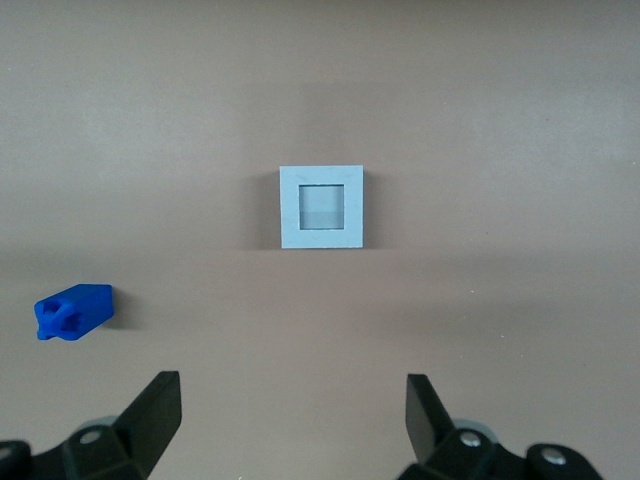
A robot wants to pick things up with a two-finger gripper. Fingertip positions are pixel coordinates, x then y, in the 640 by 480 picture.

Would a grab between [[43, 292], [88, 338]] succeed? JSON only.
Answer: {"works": true}

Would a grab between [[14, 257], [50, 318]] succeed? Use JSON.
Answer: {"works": false, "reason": "finger_hits_object"}

